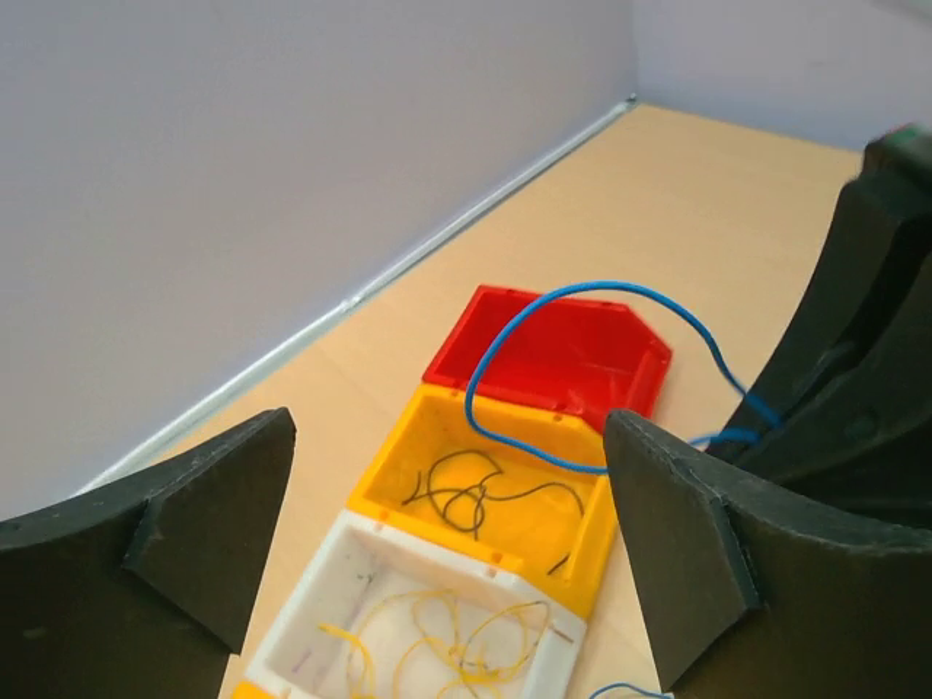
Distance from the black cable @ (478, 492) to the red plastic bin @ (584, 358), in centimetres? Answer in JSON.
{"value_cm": 16.0}
